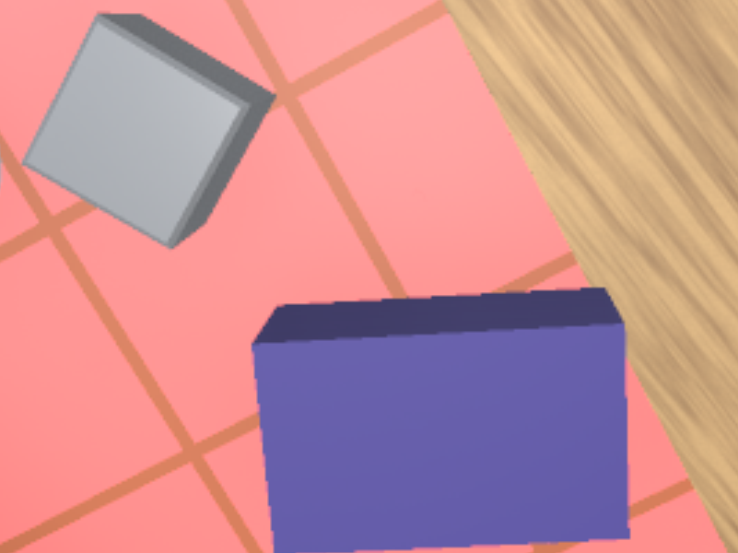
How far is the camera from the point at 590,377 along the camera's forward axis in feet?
0.53

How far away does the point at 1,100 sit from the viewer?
184 millimetres

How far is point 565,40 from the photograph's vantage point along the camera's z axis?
0.18m

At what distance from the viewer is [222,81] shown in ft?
0.53

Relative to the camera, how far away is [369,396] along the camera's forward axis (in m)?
0.17

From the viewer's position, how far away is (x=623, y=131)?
17.8cm

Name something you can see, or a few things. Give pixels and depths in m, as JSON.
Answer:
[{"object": "block", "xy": [147, 128], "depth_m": 0.158}]

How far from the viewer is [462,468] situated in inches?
6.54

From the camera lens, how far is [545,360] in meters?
0.16

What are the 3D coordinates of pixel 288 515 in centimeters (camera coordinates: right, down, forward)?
(-1.2, 3.7, 17.0)
